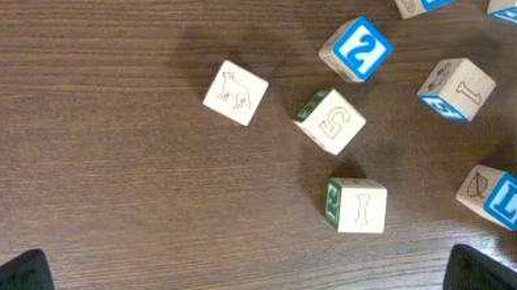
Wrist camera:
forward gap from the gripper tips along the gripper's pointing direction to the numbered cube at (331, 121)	168 mm
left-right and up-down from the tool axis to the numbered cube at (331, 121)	right: 50 mm, down: 45 mm
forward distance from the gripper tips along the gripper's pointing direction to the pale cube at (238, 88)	170 mm
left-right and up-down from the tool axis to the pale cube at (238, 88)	left: 8 mm, down: 24 mm
